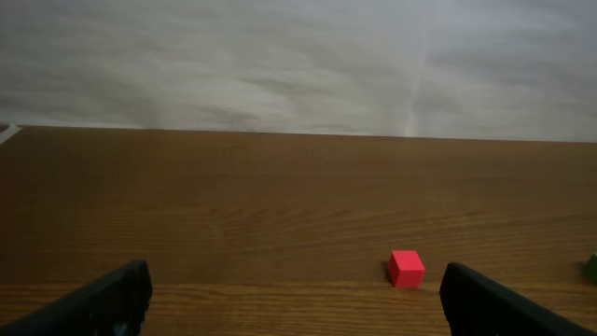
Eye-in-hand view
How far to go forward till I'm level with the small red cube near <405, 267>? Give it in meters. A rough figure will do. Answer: 0.16 m.
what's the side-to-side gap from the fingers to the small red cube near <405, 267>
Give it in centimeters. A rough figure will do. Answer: Right 10 cm.
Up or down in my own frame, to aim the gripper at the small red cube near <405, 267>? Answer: Down.
